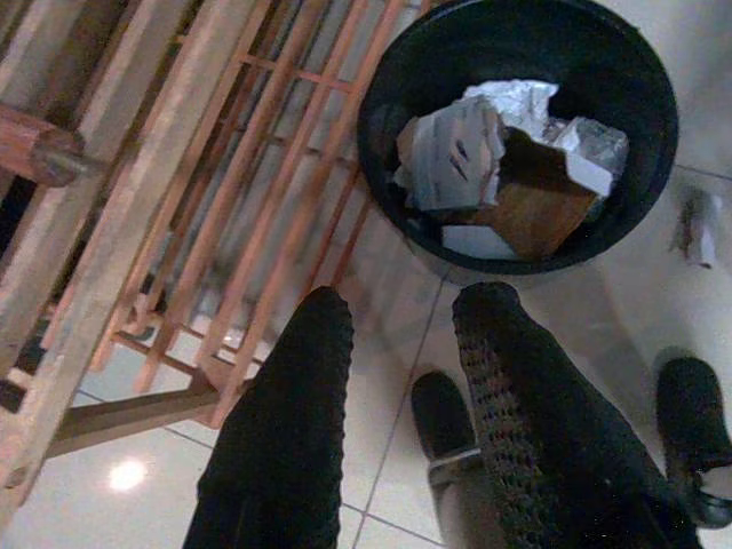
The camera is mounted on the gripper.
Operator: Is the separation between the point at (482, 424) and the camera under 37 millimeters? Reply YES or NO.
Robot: NO
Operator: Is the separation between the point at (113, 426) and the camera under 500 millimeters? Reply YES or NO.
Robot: YES
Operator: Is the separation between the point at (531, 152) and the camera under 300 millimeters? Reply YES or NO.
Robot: NO
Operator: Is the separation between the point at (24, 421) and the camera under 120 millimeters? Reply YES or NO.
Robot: NO
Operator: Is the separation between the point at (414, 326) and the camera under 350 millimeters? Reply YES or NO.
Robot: NO
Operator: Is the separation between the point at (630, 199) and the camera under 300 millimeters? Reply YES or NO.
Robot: NO
